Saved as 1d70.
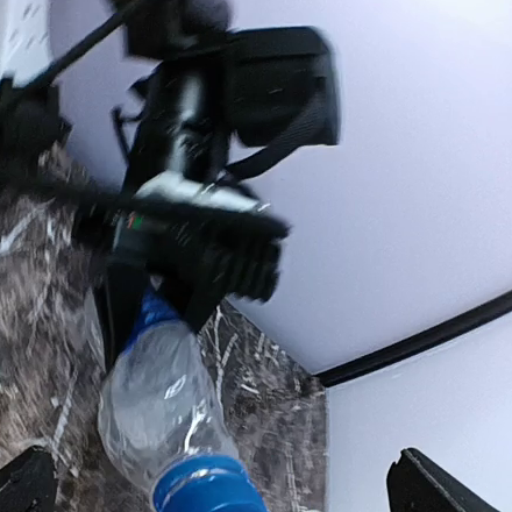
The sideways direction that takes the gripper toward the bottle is left.
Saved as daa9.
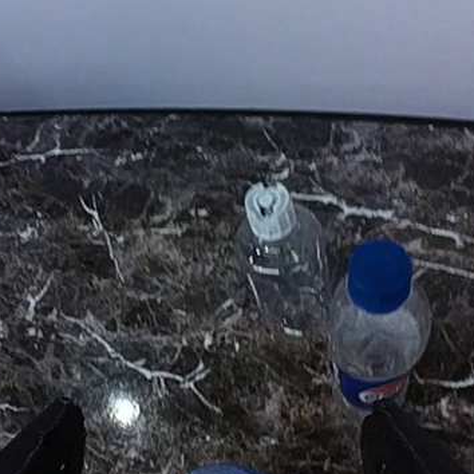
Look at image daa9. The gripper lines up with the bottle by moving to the right.
